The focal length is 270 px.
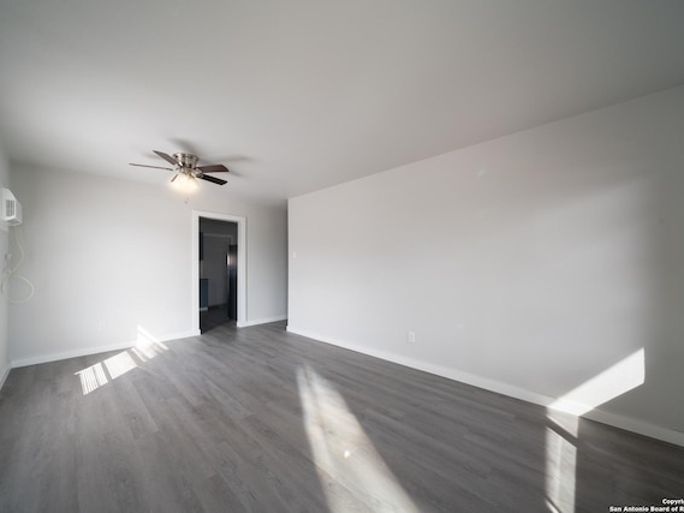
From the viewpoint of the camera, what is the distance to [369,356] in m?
3.81

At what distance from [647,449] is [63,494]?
11.9ft

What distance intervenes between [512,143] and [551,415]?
243 centimetres

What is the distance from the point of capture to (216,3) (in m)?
1.28

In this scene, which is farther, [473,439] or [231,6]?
[473,439]

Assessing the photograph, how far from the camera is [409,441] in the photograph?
1.98 meters

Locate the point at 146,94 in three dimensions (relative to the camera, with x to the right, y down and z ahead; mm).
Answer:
(-1436, -1183, 1914)

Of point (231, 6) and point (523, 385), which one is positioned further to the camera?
point (523, 385)

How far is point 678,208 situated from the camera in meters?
2.06

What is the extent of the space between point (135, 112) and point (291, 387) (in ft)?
9.33

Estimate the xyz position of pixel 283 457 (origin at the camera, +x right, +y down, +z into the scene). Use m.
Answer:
(-0.40, 1.32, 1.77)

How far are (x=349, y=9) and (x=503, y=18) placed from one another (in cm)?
79

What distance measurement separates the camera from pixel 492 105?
2203 millimetres

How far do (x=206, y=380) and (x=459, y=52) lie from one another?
3.58 metres

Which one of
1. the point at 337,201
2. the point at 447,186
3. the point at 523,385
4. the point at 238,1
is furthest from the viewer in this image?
the point at 337,201

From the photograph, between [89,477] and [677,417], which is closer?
[89,477]

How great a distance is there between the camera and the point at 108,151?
2883 millimetres

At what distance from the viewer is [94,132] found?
2.45 metres

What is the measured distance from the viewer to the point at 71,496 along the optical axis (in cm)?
140

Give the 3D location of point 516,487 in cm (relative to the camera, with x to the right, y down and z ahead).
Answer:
(98, 131, 161)

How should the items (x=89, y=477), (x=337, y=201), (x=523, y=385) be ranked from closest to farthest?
(x=89, y=477)
(x=523, y=385)
(x=337, y=201)

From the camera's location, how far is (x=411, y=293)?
3.41 meters

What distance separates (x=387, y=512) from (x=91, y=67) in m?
3.10
